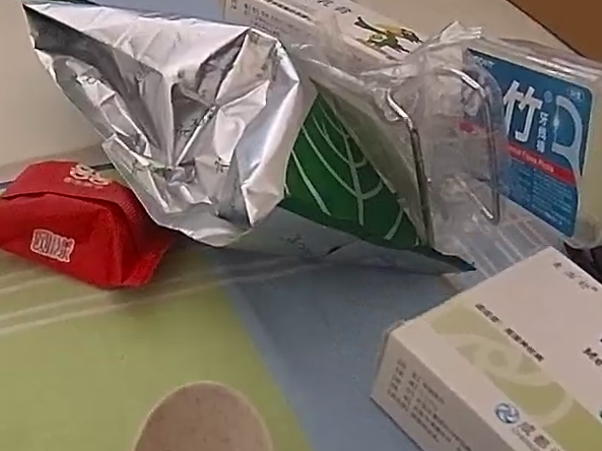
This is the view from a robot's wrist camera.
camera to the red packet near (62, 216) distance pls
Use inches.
It's about 8.9 inches away.
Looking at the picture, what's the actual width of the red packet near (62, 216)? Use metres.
0.033 metres
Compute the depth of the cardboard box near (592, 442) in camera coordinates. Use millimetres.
It's roughly 160 millimetres from the lens.
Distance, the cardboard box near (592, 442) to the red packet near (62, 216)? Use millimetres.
Approximately 161 millimetres.
